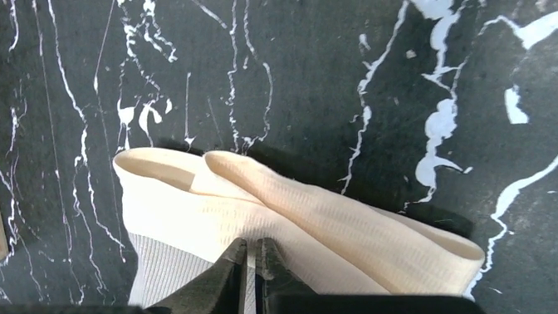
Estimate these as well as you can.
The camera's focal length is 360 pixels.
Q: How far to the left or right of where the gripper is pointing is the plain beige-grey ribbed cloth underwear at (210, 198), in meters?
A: 0.017 meters to the left
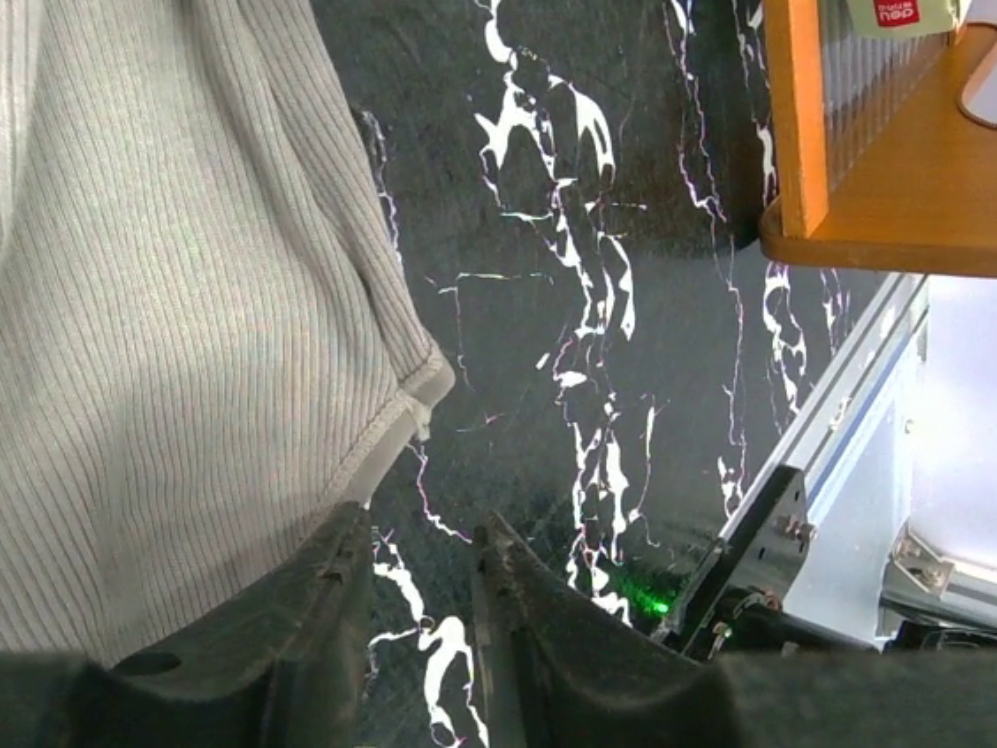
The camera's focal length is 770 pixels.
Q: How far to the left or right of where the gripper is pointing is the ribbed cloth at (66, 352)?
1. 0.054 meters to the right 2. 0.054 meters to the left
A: 2. 0.054 meters to the left
